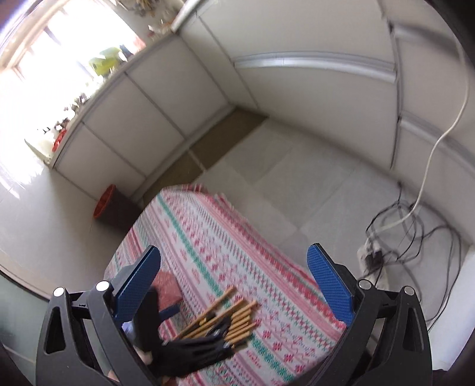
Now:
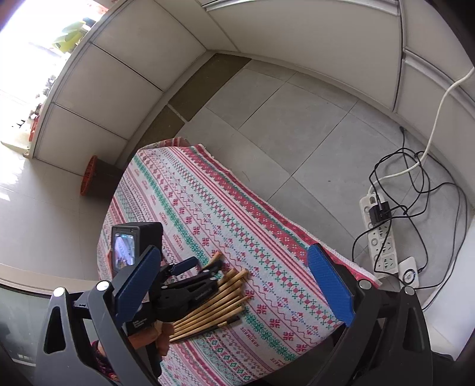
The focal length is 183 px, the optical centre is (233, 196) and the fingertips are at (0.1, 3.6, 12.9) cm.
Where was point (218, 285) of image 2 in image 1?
[229, 314]
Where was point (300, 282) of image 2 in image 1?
[301, 311]
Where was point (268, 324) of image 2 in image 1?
[271, 348]
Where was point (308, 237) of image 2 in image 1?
[309, 276]
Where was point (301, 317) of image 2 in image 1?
[301, 340]
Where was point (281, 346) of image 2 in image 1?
[282, 367]
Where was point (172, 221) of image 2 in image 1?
[191, 258]
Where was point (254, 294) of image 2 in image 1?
[261, 321]
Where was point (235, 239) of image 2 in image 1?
[249, 276]
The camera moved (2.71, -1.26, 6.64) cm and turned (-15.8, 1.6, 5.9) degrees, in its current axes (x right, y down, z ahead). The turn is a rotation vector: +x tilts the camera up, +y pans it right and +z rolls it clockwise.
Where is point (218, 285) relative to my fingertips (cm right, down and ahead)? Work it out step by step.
In image 1: (229, 314)
Lens distortion: too large to triangulate
Depth by eye ≈ 21.7 cm
Right of the camera ≈ -2.0 cm
Down from the camera ≈ 11.6 cm
From the fingertips = (right, down, depth) − fingertips = (-2.0, 11.6, 21.7) − (0.1, 3.6, 12.9) = (-2.1, 8.0, 8.8) cm
Would the fingertips close on that exact spot? no
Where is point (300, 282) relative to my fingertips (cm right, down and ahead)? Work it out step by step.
In image 1: (301, 311)
Lens distortion: too large to triangulate
Depth by eye ≈ 20.9 cm
Right of the camera ≈ 8.8 cm
Down from the camera ≈ 11.2 cm
From the fingertips = (right, down, depth) − fingertips = (8.8, 11.2, 20.9) − (0.1, 3.6, 12.9) = (8.7, 7.6, 8.0) cm
Would the fingertips close on that exact spot? no
